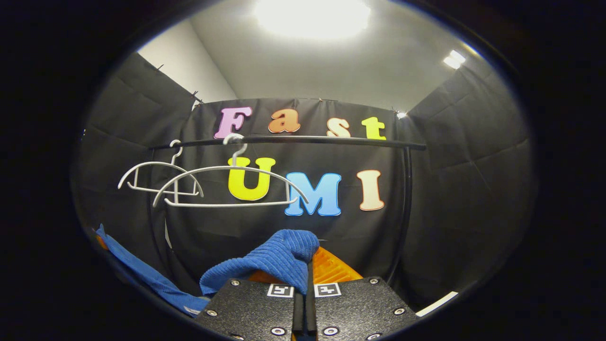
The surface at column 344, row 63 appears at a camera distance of 1690mm.
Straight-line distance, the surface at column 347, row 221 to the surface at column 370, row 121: 868mm.
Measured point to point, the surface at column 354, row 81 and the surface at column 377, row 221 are 2563mm apart.
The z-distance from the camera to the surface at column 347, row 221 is 856mm.
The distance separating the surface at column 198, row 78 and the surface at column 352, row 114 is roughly 2220mm.
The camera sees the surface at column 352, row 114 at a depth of 1066mm.
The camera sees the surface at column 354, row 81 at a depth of 2099mm.
